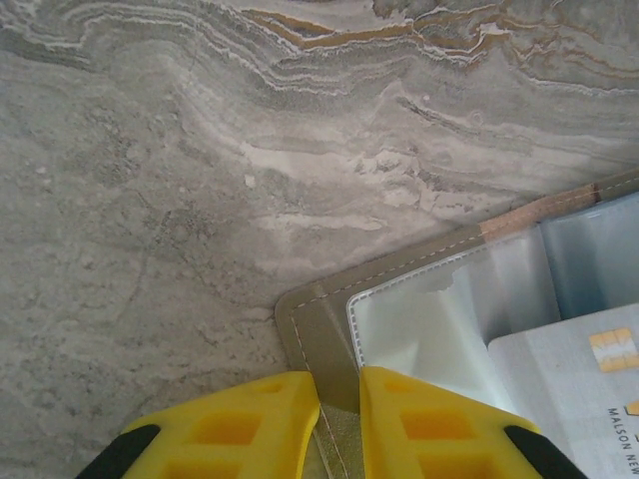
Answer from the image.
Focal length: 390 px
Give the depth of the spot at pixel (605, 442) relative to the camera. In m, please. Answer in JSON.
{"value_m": 0.100}
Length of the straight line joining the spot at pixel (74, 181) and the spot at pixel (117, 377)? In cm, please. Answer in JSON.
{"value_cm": 4.1}
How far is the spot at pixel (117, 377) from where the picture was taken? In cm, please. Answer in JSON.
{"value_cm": 8.0}
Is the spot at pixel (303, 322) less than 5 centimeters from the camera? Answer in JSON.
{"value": false}
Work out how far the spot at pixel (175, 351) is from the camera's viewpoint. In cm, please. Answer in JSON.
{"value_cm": 8.4}
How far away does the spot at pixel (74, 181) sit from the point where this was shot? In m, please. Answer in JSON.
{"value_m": 0.079}
